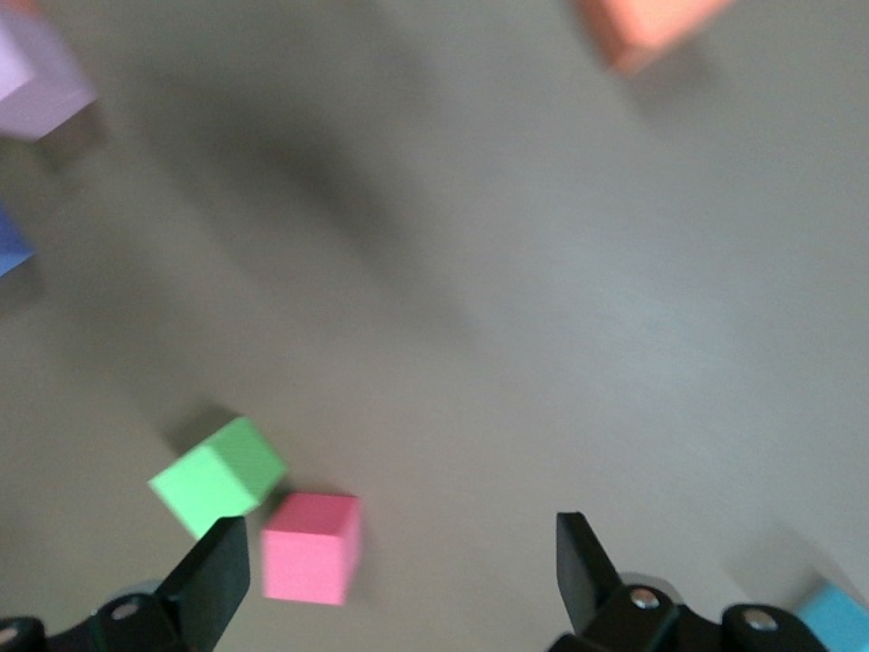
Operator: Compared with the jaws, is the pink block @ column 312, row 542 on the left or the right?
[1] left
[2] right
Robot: [1]
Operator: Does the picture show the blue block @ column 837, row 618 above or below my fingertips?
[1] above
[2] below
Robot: [2]
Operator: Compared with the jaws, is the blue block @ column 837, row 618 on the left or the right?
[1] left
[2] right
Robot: [2]
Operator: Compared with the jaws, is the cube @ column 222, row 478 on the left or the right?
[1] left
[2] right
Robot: [1]
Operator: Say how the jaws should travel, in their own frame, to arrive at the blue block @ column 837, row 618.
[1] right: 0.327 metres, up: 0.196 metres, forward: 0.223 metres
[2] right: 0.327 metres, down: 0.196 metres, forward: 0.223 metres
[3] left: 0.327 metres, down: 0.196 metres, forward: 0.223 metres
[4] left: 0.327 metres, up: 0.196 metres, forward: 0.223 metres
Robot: [2]
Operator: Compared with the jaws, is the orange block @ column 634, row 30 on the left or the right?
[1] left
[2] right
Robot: [2]
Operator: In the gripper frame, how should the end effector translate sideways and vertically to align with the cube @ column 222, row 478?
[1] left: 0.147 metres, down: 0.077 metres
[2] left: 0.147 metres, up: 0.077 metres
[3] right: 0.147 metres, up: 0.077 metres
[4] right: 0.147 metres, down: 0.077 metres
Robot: [1]
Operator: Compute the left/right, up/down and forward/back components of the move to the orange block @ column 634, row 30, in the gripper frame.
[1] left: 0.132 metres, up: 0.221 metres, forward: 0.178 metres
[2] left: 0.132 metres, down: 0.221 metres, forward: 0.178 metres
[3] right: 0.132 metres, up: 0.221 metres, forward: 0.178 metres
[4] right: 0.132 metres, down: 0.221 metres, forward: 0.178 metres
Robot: [3]
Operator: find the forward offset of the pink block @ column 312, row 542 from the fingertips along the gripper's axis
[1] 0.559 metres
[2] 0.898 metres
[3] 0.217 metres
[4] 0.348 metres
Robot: [3]
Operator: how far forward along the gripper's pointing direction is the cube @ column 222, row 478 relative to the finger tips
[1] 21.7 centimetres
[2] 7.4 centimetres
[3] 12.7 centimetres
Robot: [1]
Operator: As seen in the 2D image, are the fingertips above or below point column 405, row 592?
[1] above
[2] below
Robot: [1]
